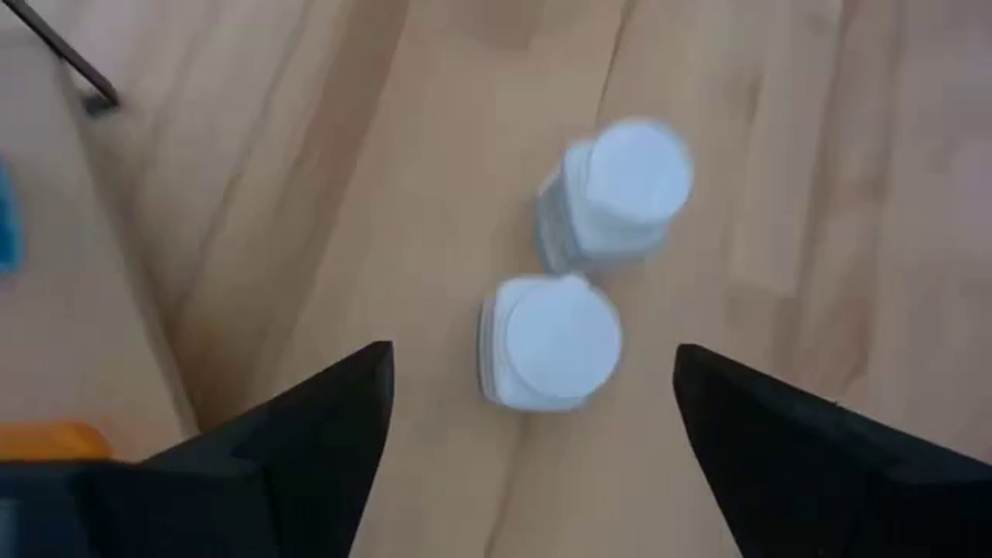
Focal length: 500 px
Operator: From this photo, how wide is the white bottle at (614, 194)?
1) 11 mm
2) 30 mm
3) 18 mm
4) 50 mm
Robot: 4) 50 mm
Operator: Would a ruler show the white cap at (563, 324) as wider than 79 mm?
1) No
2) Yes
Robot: 1) No
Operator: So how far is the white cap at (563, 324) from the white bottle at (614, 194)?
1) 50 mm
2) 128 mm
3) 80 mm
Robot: 1) 50 mm
